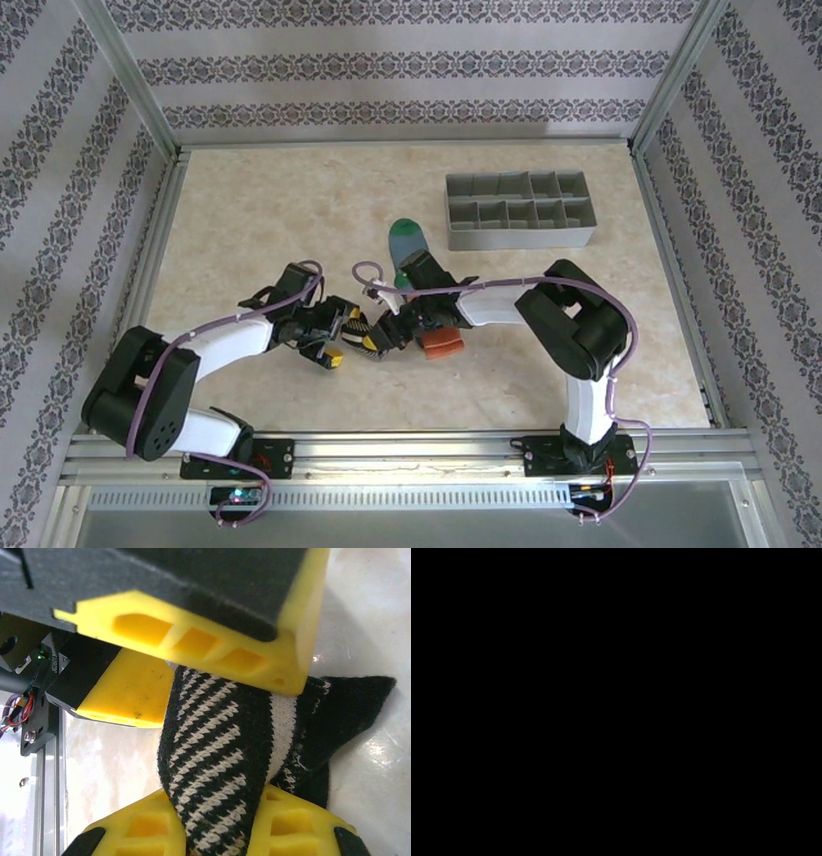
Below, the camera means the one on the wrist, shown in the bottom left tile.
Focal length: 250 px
gripper tip distance to the rolled black sock at (224, 741): 0.04 metres
